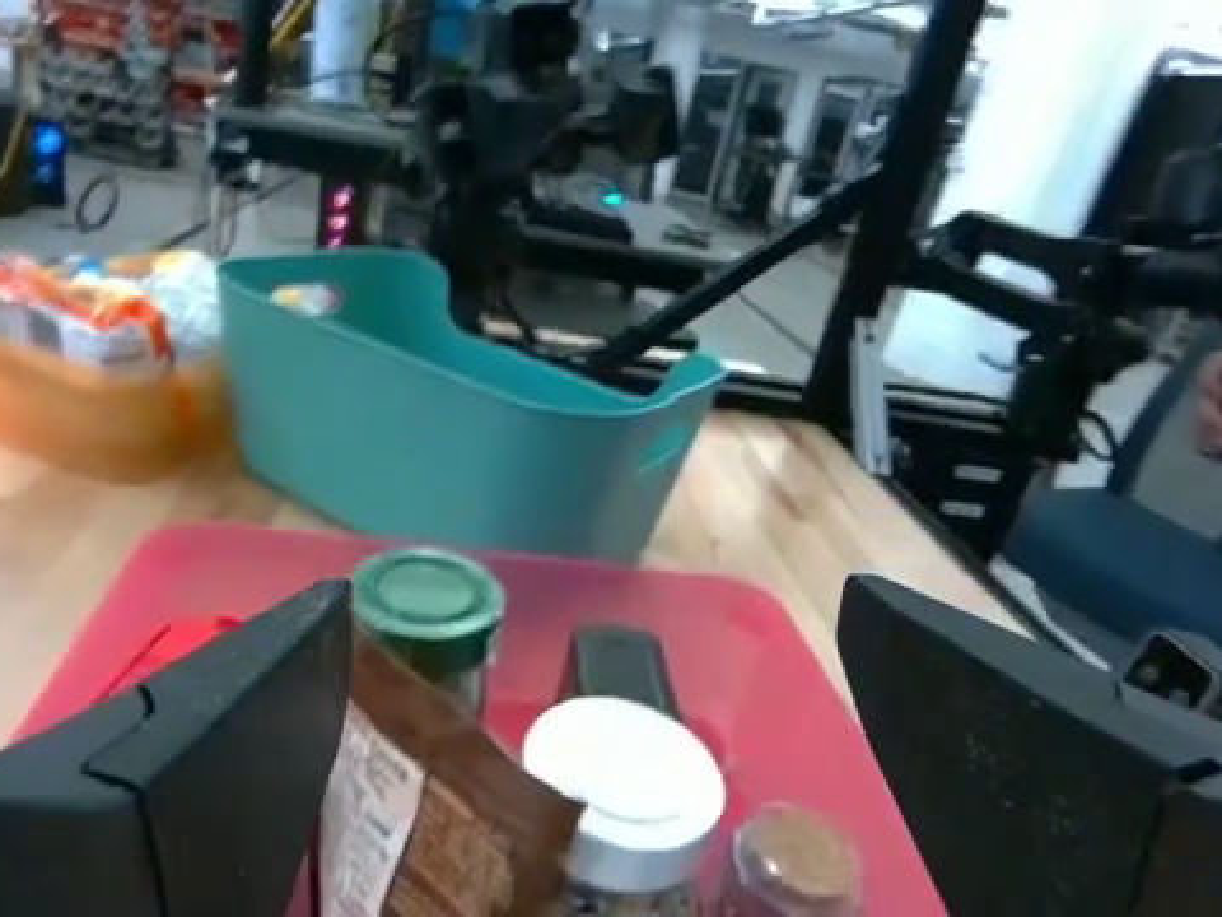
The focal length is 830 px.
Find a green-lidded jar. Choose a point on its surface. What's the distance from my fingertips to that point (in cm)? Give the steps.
Where the fingertips would meet: pixel (600, 611), depth ≈ 11.0 cm
Green-lidded jar: pixel (428, 592), depth ≈ 22.5 cm
Ahead = object depth - fingertip depth = 22.5 - 11.0 = 11.5 cm
Right of the fingertips ≈ -3.6 cm
Down from the fingertips ≈ 1.5 cm
Straight-line distance = √(ahead² + right² + down²) = √(11.5² + (-3.6)² + 1.5²) = 12.1 cm
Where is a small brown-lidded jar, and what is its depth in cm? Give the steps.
Location: (798, 854)
Opposite edges: (729, 859), (859, 859)
Apparent span = 859 - 729 = 130 px
Real span ≈ 3.6 cm
Depth = focal length × real span / apparent span = 830 × 3.6 / 130 = 23.0 cm
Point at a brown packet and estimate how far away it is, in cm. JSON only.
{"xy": [444, 813], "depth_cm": 16.3}
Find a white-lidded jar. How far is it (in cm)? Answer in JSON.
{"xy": [619, 762], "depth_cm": 18.0}
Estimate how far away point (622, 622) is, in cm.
35.0
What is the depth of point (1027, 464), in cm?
83.3
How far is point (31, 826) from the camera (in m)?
0.048
